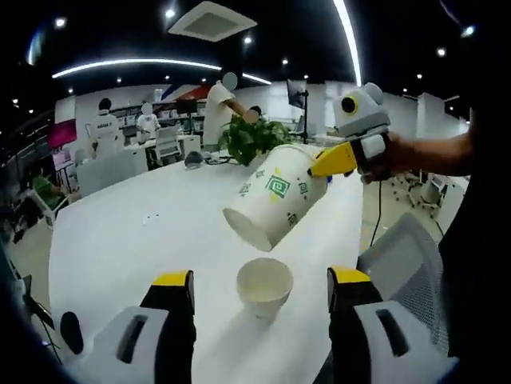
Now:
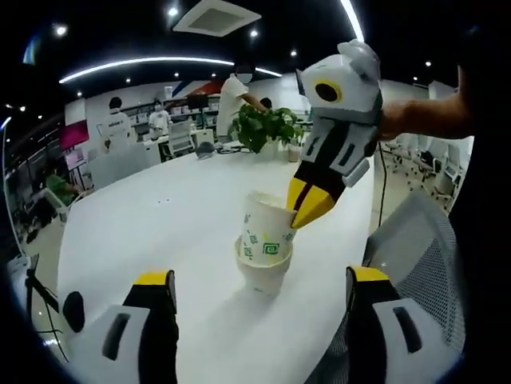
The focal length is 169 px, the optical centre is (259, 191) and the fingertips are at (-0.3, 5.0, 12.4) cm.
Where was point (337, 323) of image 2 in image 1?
[330, 342]
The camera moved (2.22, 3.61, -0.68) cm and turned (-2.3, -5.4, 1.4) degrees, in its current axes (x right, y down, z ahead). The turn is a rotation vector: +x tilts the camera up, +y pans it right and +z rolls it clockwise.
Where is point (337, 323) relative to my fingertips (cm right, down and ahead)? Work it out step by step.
In image 1: (330, 342)
Lens distortion: too large to triangulate
Depth by eye ≈ 17.7 cm
Right of the camera ≈ 11.8 cm
Down from the camera ≈ 19.9 cm
From the fingertips = (right, down, depth) - fingertips = (11.8, 19.9, 17.7) - (-0.3, 5.0, 12.4) = (12.1, 14.9, 5.3) cm
If I closed now, would that point be between the fingertips? no
